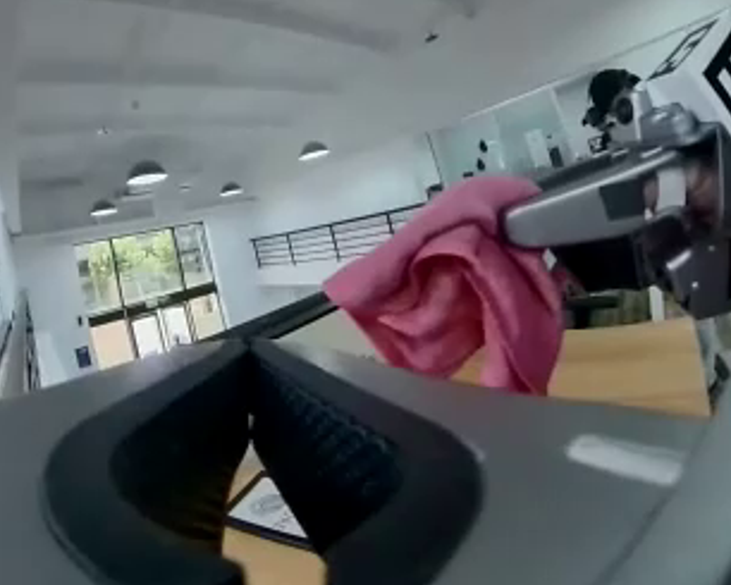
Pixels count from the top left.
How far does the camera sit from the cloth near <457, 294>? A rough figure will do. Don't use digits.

twenty-two centimetres

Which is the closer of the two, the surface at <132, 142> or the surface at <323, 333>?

the surface at <323, 333>

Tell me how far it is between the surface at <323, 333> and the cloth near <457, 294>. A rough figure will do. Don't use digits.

eighty-one centimetres

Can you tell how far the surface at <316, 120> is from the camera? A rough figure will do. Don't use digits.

six hundred forty-six centimetres

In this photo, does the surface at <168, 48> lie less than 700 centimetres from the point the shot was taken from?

yep

